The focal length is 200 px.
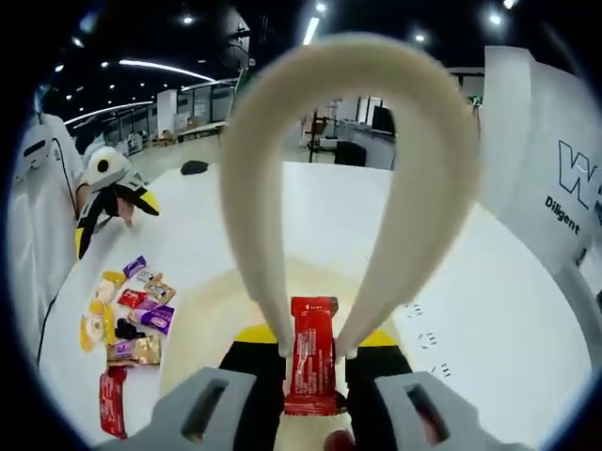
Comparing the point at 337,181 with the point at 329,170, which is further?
the point at 329,170

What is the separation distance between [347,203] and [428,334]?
30.6cm

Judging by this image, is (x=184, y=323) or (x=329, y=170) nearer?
(x=184, y=323)

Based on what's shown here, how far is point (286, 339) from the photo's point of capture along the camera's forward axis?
6.9cm

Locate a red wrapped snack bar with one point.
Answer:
(312, 362)

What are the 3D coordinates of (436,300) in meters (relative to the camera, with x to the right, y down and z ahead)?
(0.163, 0.086, 0.211)

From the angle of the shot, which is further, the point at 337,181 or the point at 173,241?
the point at 337,181

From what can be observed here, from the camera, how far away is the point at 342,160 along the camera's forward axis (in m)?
2.54

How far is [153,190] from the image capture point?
41.8cm

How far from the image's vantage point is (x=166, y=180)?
47.5 cm

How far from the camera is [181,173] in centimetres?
52.6

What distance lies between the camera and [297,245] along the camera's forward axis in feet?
0.93

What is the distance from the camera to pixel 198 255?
0.795ft

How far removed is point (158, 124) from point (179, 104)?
0.90 m

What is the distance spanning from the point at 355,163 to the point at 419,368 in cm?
257.6

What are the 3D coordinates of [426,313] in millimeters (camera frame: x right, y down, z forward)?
(135, 94, 193)

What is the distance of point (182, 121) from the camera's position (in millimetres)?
4375

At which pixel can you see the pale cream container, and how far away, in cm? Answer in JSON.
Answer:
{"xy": [212, 319], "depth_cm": 16.5}

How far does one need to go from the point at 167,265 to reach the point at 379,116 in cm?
289.6
